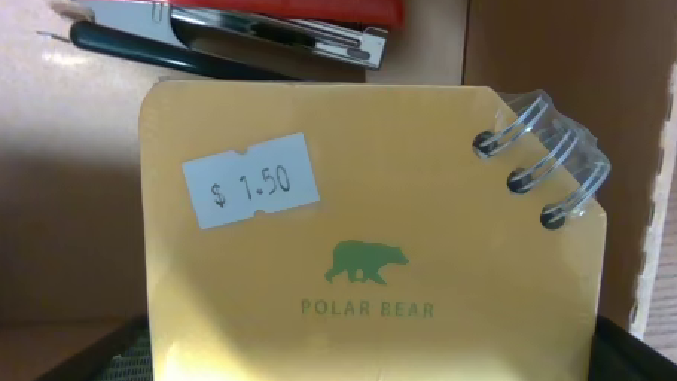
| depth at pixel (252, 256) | 8.1 centimeters |
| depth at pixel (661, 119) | 8.3 centimeters |
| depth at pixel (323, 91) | 7.7 centimeters |
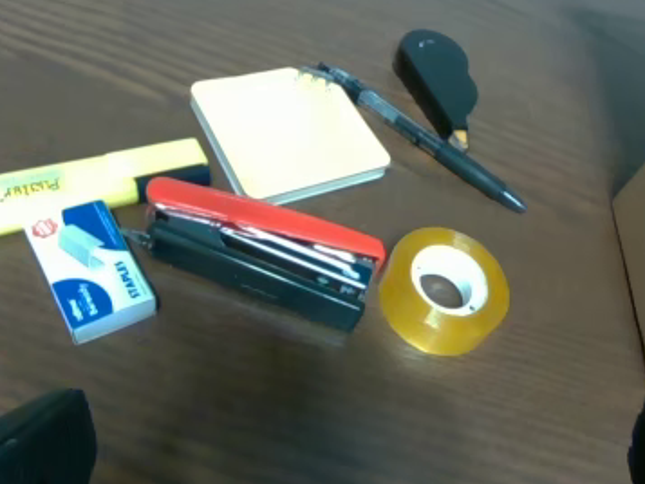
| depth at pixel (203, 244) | 23.9 centimeters |
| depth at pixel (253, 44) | 35.2 centimeters |
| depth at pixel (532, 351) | 26.4 centimeters |
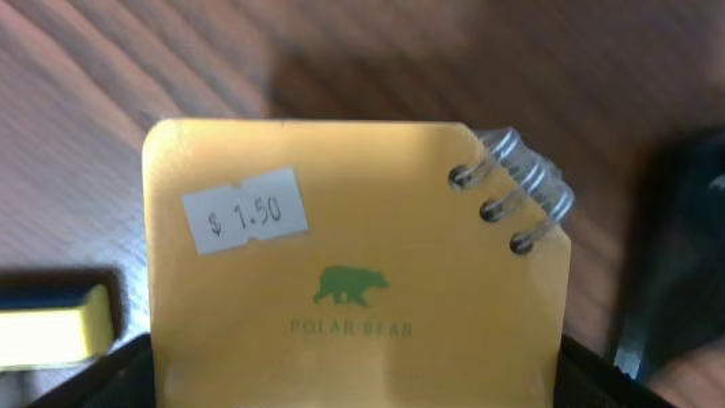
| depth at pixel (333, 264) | 8.1 centimeters |
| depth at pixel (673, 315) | 13.2 centimeters |
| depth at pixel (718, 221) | 12.5 centimeters |
